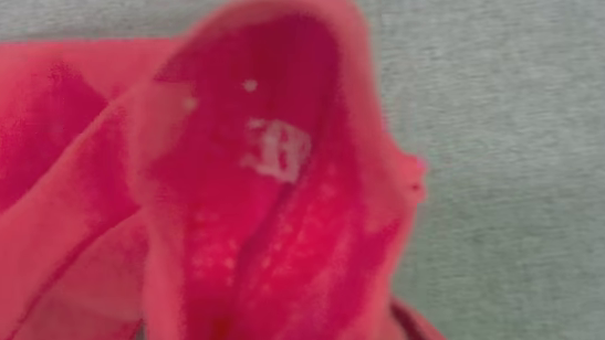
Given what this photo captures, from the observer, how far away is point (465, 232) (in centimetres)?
16.0

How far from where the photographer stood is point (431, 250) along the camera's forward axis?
16.0cm

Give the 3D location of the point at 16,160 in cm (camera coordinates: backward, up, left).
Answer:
(-13.1, 0.2, 7.2)

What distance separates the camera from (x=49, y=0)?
15.9cm

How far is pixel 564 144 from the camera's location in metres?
0.163

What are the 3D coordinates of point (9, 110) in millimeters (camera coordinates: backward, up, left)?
(-130, 14, 74)

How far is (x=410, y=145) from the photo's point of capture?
160 mm

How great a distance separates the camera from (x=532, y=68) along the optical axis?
164 millimetres

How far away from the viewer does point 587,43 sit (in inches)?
6.51

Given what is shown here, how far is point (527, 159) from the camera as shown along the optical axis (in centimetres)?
16.2

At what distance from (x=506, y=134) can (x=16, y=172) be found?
0.134 metres

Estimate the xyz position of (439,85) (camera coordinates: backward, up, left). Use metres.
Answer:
(-0.162, 0.025, -0.039)

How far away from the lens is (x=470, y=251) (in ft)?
0.525
